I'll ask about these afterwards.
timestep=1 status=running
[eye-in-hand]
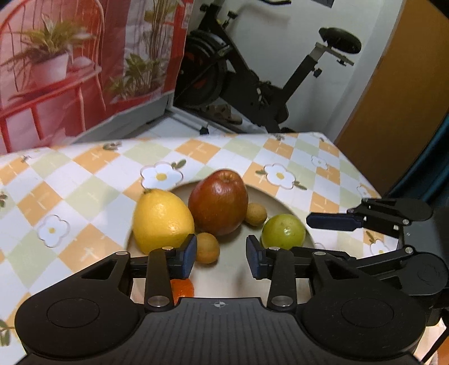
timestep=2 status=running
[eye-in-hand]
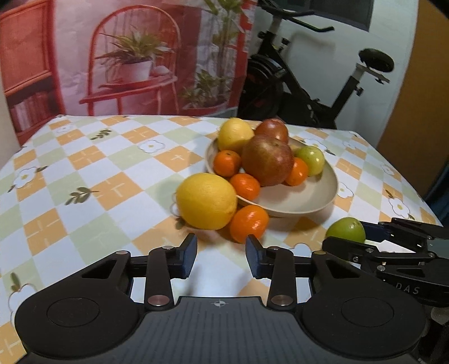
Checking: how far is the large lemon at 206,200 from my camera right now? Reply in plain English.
From the lens, the large lemon at 206,200 is about 190 mm away.
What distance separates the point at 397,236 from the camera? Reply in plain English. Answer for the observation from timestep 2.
The depth of the point at 397,236 is 159 mm.
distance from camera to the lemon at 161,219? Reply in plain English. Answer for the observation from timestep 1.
The range from the camera to the lemon at 161,219 is 162 mm.
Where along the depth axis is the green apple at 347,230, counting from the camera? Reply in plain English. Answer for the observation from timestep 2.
The green apple at 347,230 appears at a camera distance of 171 mm.
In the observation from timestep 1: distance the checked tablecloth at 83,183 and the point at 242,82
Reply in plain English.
Measured in 3D, the distance from the checked tablecloth at 83,183 to the point at 242,82 is 1013 mm.
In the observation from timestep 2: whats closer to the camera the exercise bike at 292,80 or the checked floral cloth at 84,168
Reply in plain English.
Out of the exercise bike at 292,80 and the checked floral cloth at 84,168, closest to the camera is the checked floral cloth.
